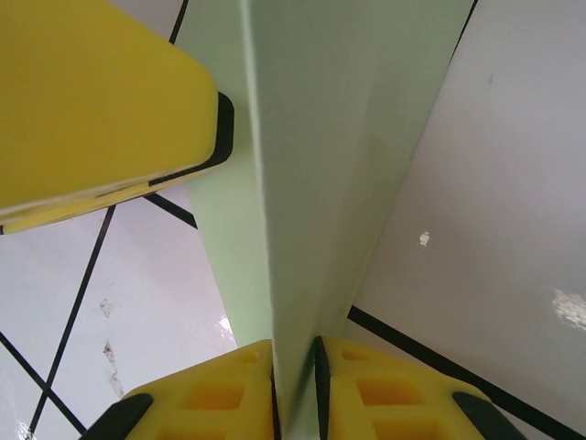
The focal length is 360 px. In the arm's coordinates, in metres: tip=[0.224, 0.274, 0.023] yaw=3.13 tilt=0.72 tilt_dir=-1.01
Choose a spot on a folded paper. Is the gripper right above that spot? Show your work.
Folded paper: pixel (310, 183)
Going straight down, the gripper lands at: (322, 346)
Error right in the picture ≈ -0.003 m
Error up in the picture ≈ 0.050 m
Picture right, in the arm's axes = (cos(yaw), sin(yaw)) = (cos(3.13), sin(3.13)) = (-1.000, 0.012)
Picture up, in the arm's axes = (-sin(yaw), cos(yaw)) = (-0.012, -1.000)
Move = error right × picture right + error up × picture up = -0.003 × (-1.000, 0.012) + 0.050 × (-0.012, -1.000) = (0.002, -0.050) m
Target = tip + move = (0.224, 0.274) + (0.002, -0.050) = (0.226, 0.224) m
Distance to move = √(0.002² + (-0.050)²) = 0.050 m
Lined up (within 0.02 m)? 0.050 ≥ 0.02, so no
